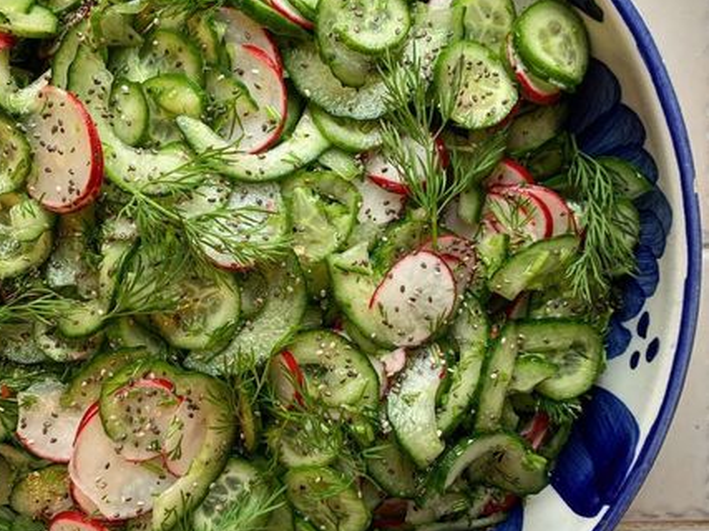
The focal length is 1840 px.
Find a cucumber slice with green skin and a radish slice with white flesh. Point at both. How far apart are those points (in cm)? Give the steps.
Cucumber slice with green skin: at (258, 161), depth ~ 52.8 cm
Radish slice with white flesh: at (63, 151), depth ~ 52.4 cm
Difference across the image ~ 5.5 cm
Depth difference = 52.8 - 52.4 = 0.4 cm
Total distance = sqrt(difference across the image**2 + depth difference**2) = sqrt(5.5**2 + 0.4**2) = 5.5 cm
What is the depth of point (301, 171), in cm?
53.2
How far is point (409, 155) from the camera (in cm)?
52.9
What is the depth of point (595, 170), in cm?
53.5
